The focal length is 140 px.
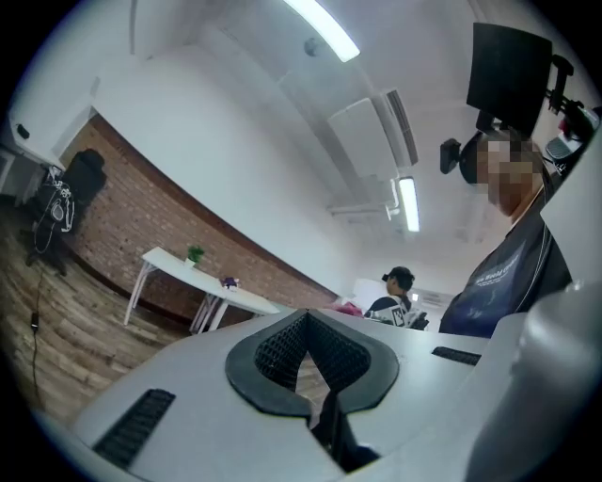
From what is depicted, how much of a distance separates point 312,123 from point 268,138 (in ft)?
2.359

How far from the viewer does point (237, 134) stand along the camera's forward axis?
154.8 cm

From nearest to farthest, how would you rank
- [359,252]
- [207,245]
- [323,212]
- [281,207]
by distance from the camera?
[207,245]
[281,207]
[323,212]
[359,252]

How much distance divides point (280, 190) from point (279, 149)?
0.688 m

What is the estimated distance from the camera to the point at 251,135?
168.0cm

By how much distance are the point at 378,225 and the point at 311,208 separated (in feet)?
5.577

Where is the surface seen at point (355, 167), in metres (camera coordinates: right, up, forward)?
(0.659, 0.998, 1.762)

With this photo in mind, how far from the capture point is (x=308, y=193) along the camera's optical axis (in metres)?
2.520

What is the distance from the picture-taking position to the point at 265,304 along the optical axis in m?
1.884

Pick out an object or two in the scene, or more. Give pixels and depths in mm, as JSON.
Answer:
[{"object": "flower pot", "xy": [195, 254], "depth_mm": 1337}]

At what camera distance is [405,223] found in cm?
238.5

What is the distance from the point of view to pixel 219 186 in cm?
151.7

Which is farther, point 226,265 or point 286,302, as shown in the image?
point 286,302

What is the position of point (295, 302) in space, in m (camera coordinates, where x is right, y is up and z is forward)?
(-0.215, -1.249, 2.710)

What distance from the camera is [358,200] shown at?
2773mm

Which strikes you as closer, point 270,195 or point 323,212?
point 270,195

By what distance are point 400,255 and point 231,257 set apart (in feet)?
12.314

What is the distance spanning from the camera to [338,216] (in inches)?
123.86
